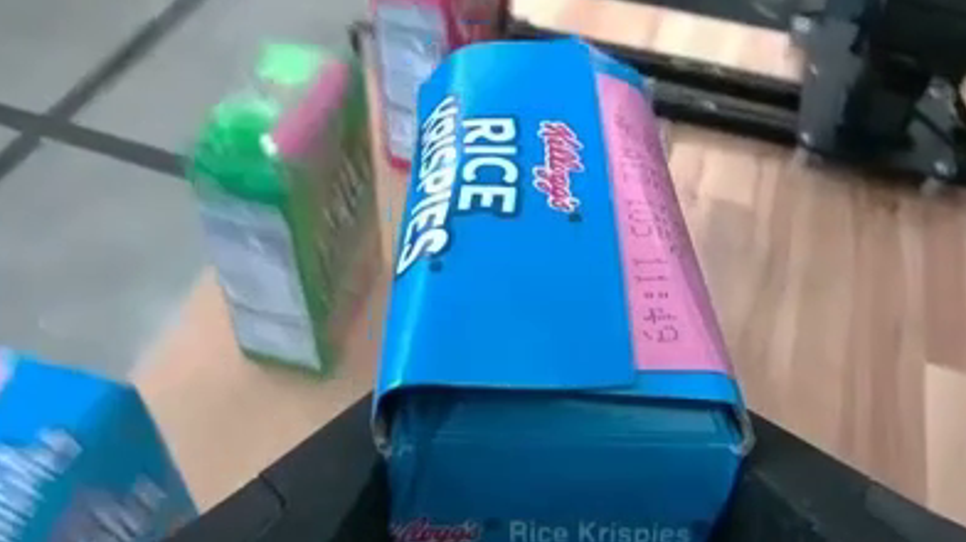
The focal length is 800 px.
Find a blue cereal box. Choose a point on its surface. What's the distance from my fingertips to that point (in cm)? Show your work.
Where the fingertips would meet: at (549, 417), depth ≈ 11.0 cm
Blue cereal box: at (560, 422), depth ≈ 7.6 cm
Ahead = object depth - fingertip depth = 7.6 - 11.0 = -3.4 cm
Right of the fingertips ≈ -0.2 cm
Down from the fingertips ≈ -0.5 cm
Total distance = √(ahead² + right² + down²) = √((-3.4)² + (-0.2)² + (-0.5)²) = 3.4 cm
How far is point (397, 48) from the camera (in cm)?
38.7
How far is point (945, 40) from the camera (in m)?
0.590
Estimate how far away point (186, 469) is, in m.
0.324
